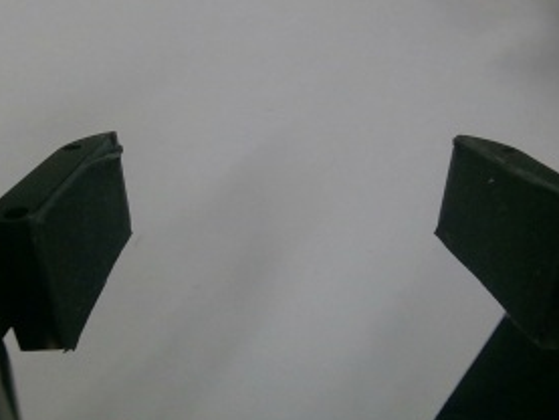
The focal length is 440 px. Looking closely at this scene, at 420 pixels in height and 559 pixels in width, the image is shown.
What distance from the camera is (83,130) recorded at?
183 mm

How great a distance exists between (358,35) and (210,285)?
6.76 inches

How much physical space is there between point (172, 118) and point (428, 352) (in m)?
0.149

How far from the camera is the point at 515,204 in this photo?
0.288 ft

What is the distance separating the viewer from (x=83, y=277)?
8.6 cm

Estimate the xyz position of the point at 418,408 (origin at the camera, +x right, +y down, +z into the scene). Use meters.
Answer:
(0.053, 0.076, 0.171)

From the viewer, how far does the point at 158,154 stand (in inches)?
7.38

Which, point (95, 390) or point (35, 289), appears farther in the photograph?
point (95, 390)

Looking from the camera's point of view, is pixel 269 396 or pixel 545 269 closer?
pixel 545 269

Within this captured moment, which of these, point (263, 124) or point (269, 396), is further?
point (263, 124)

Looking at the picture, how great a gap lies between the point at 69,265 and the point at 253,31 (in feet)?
0.618

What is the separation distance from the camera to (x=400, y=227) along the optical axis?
20.5 cm

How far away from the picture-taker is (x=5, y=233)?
2.73 inches

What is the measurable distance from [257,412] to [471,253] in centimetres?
9.6

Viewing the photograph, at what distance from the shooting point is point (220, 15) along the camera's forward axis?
0.763ft

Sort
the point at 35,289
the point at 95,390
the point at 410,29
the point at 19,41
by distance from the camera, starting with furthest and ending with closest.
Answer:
the point at 410,29 → the point at 19,41 → the point at 95,390 → the point at 35,289

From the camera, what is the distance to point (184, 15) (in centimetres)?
22.6

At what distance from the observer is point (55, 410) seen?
138mm

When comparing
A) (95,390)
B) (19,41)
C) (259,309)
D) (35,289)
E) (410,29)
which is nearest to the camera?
(35,289)

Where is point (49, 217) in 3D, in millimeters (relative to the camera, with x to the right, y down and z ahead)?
(-39, 1, 72)

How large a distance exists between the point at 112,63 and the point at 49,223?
0.152 metres

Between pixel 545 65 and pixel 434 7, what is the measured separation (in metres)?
0.082

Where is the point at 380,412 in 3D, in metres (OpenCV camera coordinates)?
(0.038, 0.076, 0.166)
